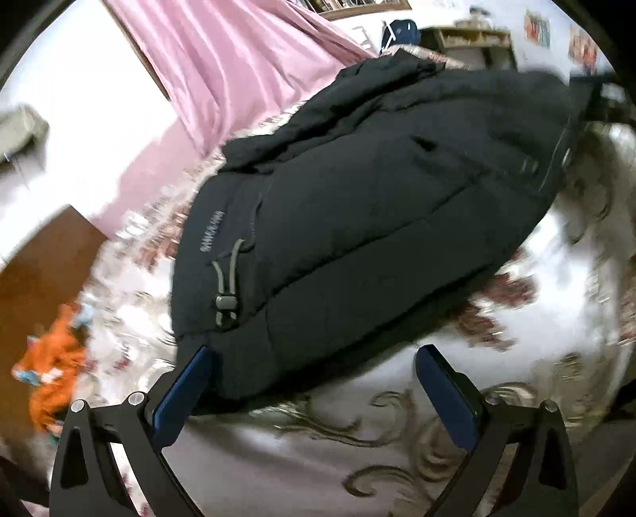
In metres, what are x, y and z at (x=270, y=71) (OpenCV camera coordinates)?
(-0.234, -1.096, 0.962)

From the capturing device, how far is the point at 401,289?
0.328 ft

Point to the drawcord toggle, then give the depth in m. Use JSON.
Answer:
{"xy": [225, 302], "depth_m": 0.123}

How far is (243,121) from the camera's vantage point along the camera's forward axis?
43.20 inches

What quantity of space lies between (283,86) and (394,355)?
141.0cm

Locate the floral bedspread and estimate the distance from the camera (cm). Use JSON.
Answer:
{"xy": [398, 449], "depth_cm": 8.4}

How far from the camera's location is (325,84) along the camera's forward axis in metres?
1.039

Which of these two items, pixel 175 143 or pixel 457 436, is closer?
pixel 457 436

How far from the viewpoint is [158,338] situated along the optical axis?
176 millimetres

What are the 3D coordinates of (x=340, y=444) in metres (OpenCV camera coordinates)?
(0.012, 0.079, 0.095)

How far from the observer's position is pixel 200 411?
11.1cm

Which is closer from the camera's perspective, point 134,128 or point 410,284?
point 410,284

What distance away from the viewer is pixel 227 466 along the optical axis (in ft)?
0.287

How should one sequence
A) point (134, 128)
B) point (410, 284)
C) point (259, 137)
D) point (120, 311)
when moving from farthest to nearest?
point (134, 128) → point (259, 137) → point (120, 311) → point (410, 284)

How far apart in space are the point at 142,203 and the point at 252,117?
84.9 cm

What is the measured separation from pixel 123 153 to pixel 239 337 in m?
1.584

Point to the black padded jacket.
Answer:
(358, 223)

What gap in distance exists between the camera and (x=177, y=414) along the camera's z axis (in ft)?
0.225

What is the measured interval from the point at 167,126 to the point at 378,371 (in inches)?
59.67

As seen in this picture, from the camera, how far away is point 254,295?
0.124m
